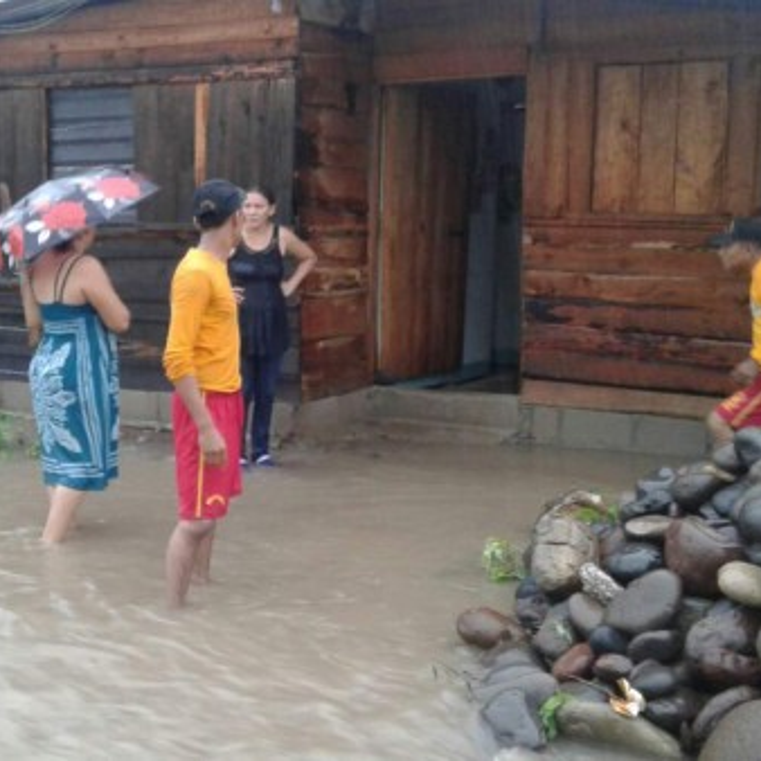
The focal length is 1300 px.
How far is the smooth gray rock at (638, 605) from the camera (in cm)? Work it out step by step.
Endpoints: (605, 622), (681, 584)
Physical span: about 31.5 cm
Apparent span = sqrt((681 - 605)^2 + (622 - 584)^2) = 85 px
Depth = focal length * physical span / apparent span = 1300 * 31.5 / 85 = 481.8 cm
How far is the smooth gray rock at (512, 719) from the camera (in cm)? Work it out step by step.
Endpoints: (500, 690), (533, 749)
Physical span: about 22.9 cm
Apparent span = sqrt((533 - 500)^2 + (749 - 690)^2) = 68 px
Depth = focal length * physical span / apparent span = 1300 * 22.9 / 68 = 437.8 cm
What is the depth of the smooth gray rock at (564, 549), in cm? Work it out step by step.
Endpoints: (560, 513), (560, 596)
Physical span: about 34.8 cm
Apparent span = 596 - 513 = 83 px
Depth = focal length * physical span / apparent span = 1300 * 34.8 / 83 = 545.1 cm
